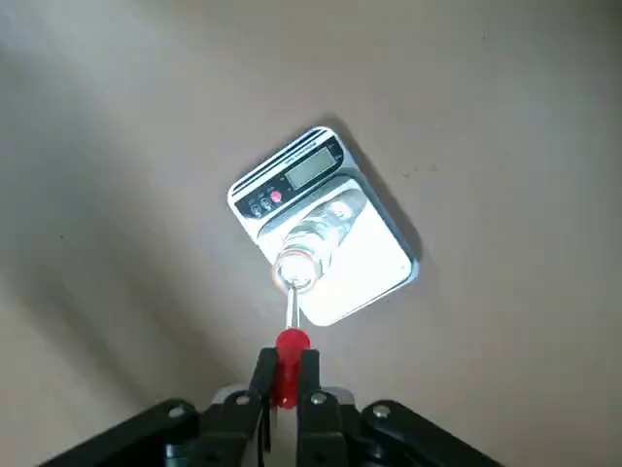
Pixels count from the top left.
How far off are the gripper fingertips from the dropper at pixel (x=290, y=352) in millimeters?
8 mm
